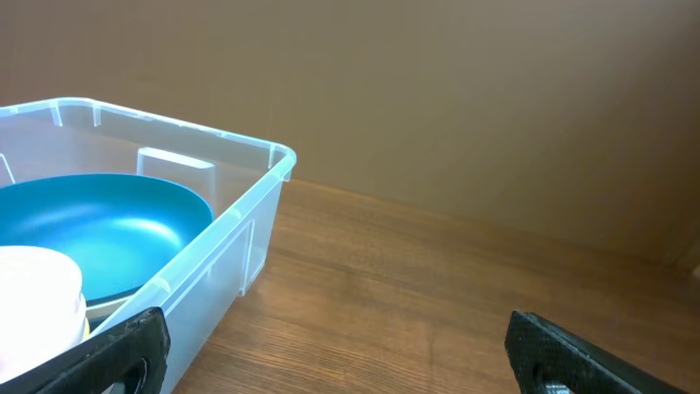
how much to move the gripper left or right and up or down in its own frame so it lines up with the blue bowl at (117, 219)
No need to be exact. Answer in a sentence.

In gripper coordinates, pointing the fingers straight at the blue bowl at (117, 219) calls for a shift of 244 mm left and 106 mm down.

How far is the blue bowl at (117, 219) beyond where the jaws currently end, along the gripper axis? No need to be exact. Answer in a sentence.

The blue bowl lies ahead of the gripper tips, along the gripper axis, by 255 mm.

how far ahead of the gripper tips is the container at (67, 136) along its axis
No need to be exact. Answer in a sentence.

Counting only the direction the gripper points, the container at (67, 136) is ahead of the jaw tips by 307 mm.

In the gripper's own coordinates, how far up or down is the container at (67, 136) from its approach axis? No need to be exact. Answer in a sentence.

The up/down offset of the container at (67, 136) from the tool axis, in the gripper frame, is 31 mm down.

